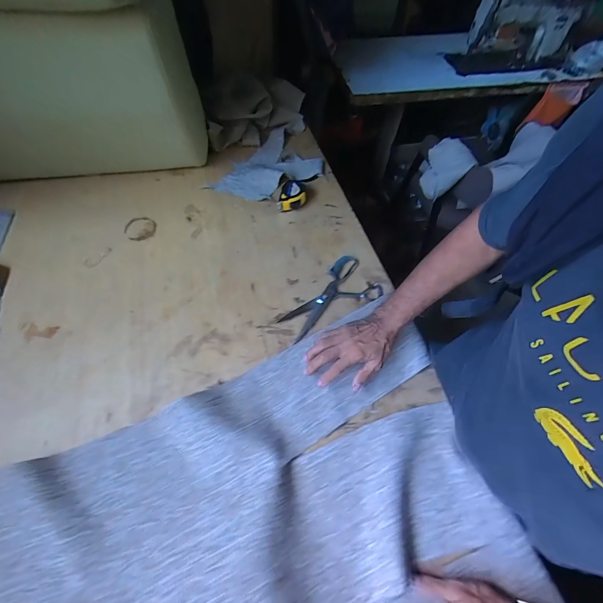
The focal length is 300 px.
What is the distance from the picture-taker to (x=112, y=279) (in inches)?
25.91

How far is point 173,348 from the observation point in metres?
0.579

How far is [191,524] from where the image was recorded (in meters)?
0.433

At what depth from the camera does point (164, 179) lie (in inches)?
31.98

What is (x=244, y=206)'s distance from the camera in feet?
2.578

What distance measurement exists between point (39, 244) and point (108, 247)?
0.432 feet

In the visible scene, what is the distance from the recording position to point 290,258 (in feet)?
2.327

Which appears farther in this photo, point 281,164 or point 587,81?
point 587,81

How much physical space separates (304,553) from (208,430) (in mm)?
223

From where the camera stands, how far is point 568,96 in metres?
1.334

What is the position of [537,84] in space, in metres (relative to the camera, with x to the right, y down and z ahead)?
(1.029, -0.945, 1.297)

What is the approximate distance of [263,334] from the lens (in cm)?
59.9

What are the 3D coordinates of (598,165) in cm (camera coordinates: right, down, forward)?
(18.4, -8.4, 18.4)

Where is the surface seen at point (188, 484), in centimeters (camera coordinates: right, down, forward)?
(-17.8, 28.7, 46.6)

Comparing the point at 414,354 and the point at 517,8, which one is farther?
the point at 517,8

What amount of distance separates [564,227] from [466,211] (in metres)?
1.198

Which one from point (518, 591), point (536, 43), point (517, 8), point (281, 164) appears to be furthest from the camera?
point (536, 43)

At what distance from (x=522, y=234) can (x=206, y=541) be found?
1.735 ft

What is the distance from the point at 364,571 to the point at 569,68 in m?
1.959

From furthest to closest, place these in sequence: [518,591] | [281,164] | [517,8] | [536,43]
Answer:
[536,43] > [517,8] > [281,164] > [518,591]

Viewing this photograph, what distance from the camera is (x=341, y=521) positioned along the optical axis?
453mm

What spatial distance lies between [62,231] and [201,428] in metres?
0.572

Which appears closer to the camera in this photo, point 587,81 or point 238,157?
point 238,157
